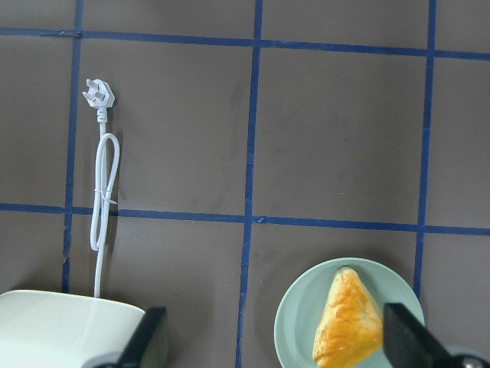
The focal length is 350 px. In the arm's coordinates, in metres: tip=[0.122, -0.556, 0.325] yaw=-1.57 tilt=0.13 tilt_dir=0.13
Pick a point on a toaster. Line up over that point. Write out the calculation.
Toaster: at (68, 330)
Spot straight below the gripper: (260, 234)
Offset right in the image ≈ -0.233 m
Offset up in the image ≈ -0.105 m
Image right, in the arm's axes = (cos(yaw), sin(yaw)) = (cos(-1.57), sin(-1.57)) = (0.001, -1.000)
Image up, in the arm's axes = (-sin(yaw), cos(yaw)) = (1.000, 0.001)
Move = offset right * image right + offset up * image up = -0.233 * (0.001, -1.000) + (-0.105) * (1.000, 0.001) = (-0.105, 0.233) m
Target = tip + move = (0.122, -0.556) + (-0.105, 0.233) = (0.017, -0.323) m
Length of the move = sqrt((-0.105)^2 + 0.233^2) = 0.256 m
Lined up to begin with (within 0.02 m)? 0.256 >= 0.02, so no
